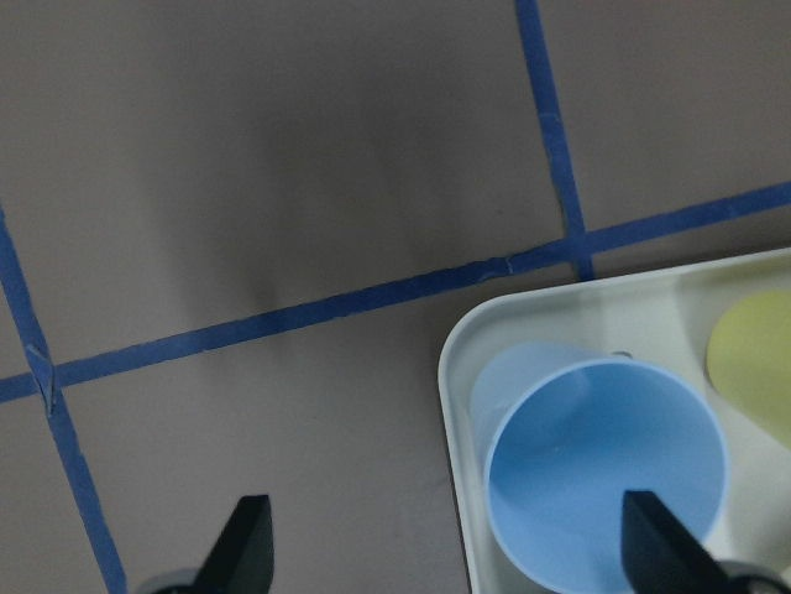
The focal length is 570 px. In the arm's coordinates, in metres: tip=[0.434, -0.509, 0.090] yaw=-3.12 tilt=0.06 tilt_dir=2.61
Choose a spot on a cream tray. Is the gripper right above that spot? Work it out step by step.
Cream tray: pixel (455, 408)
Going straight down, the gripper lands at: (417, 402)
Error right in the image ≈ 0.016 m
Error up in the image ≈ -0.002 m
Image right, in the arm's axes = (cos(yaw), sin(yaw)) = (cos(-3.12), sin(-3.12)) = (-1.000, -0.022)
Image up, in the arm's axes = (-sin(yaw), cos(yaw)) = (0.022, -1.000)
Move = error right * image right + error up * image up = 0.016 * (-1.000, -0.022) + (-0.002) * (0.022, -1.000) = (-0.016, 0.002) m
Goal = tip + move = (0.434, -0.509) + (-0.016, 0.002) = (0.418, -0.507) m
Distance to move = sqrt((-0.016)^2 + 0.002^2) = 0.016 m
Lined up (within 0.02 m)? 0.016 < 0.02, so yes
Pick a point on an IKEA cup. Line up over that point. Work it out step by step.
IKEA cup: pixel (602, 480)
Going straight down, the gripper lands at: (417, 402)
Error right in the image ≈ 0.077 m
Error up in the image ≈ -0.031 m
Image right, in the arm's axes = (cos(yaw), sin(yaw)) = (cos(-3.12), sin(-3.12)) = (-1.000, -0.022)
Image up, in the arm's axes = (-sin(yaw), cos(yaw)) = (0.022, -1.000)
Move = error right * image right + error up * image up = 0.077 * (-1.000, -0.022) + (-0.031) * (0.022, -1.000) = (-0.078, 0.029) m
Goal = tip + move = (0.434, -0.509) + (-0.078, 0.029) = (0.356, -0.480) m
Distance to move = sqrt((-0.078)^2 + 0.029^2) = 0.083 m
Lined up before the move (within 0.02 m)? 0.083 >= 0.02, so no
